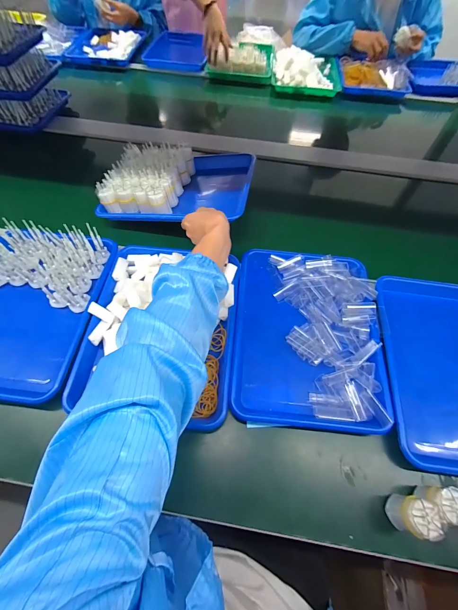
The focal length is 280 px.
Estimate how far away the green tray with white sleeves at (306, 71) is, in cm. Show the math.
Opposite edges: (271, 77), (339, 77)
Real size ≈ 26.0 cm
Apparent size = 339 − 271 = 68 px
Depth = focal length × real size / apparent size = 280 × 26.0 / 68 = 107.1 cm
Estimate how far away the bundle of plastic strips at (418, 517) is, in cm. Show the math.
Opposite edges: (384, 505), (444, 532)
Real size ≈ 8.3 cm
Apparent size = √((444 − 384)² + (532 − 505)²) = 66 px
Depth = focal length × real size / apparent size = 280 × 8.3 / 66 = 35.2 cm
